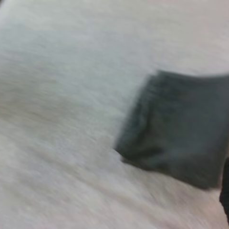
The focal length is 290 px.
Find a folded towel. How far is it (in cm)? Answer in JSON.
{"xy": [184, 140], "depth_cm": 40.1}
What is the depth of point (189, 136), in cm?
39.9
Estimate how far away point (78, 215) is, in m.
0.443
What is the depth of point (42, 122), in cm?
54.5
